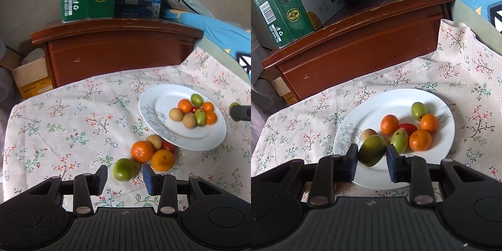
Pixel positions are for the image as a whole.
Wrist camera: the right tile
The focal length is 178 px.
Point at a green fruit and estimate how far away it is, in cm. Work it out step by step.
Pixel: (372, 150)
Endpoints: (363, 164), (381, 137)
Span in the image = sqrt((381 - 363)^2 + (164 - 137)^2) = 32 px
Actual span: about 2.7 cm
Distance = focal length * actual span / span in the image = 178 * 2.7 / 32 = 15.0 cm
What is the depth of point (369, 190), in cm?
23.6
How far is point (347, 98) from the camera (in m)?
0.418
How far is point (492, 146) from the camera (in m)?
0.206
